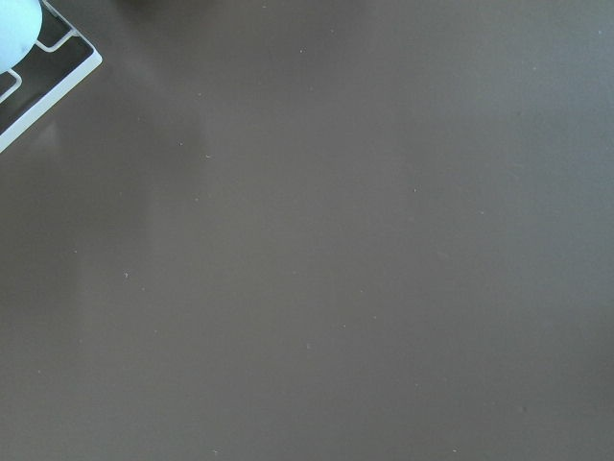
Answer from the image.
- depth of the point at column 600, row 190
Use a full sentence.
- As far as I can tell, the point at column 600, row 190 is 14.8 inches from the camera.
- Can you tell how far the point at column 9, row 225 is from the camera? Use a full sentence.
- The point at column 9, row 225 sits 13.2 inches from the camera.
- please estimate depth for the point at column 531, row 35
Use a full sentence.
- The camera sees the point at column 531, row 35 at a depth of 15.3 inches.
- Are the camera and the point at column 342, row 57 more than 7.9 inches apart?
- Yes
